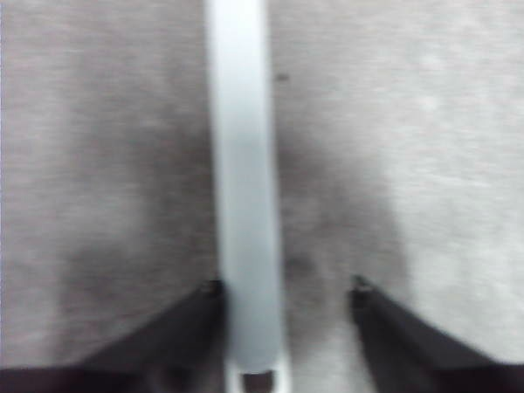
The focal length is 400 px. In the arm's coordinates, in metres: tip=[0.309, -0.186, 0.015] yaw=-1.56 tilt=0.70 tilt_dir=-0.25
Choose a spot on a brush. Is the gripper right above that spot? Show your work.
Brush: pixel (245, 219)
Going straight down, the gripper lands at: (282, 292)
Error right in the image: about -0.016 m
Error up in the image: about 0.020 m
Image right, in the arm's axes = (cos(yaw), sin(yaw)) = (cos(-1.56), sin(-1.56)) = (0.011, -1.000)
Image up, in the arm's axes = (-sin(yaw), cos(yaw)) = (1.000, 0.011)
Move = error right * image right + error up * image up = -0.016 * (0.011, -1.000) + 0.020 * (1.000, 0.011) = (0.020, 0.016) m
New position = tip + move = (0.309, -0.186) + (0.020, 0.016) = (0.329, -0.170) m
Length of the move = sqrt(0.020^2 + 0.016^2) = 0.026 m
Lined up (within 0.02 m)? 0.026 >= 0.02, so no
